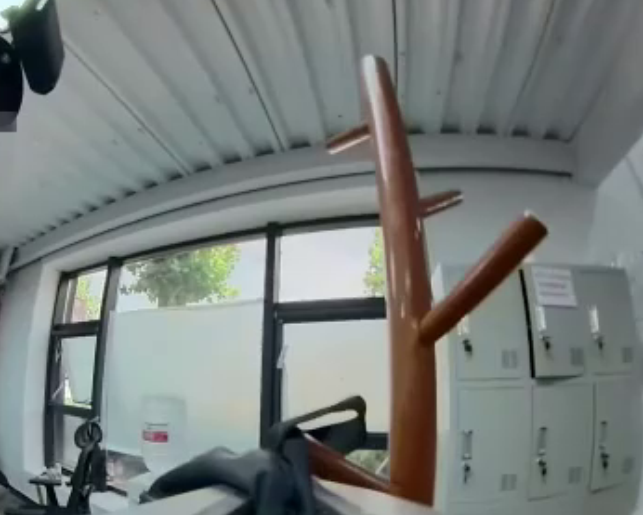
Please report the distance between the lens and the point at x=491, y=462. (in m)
0.74 meters or so.
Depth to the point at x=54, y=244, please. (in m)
Close to 2.22 meters.
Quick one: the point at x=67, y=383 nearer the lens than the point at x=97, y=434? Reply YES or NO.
NO.
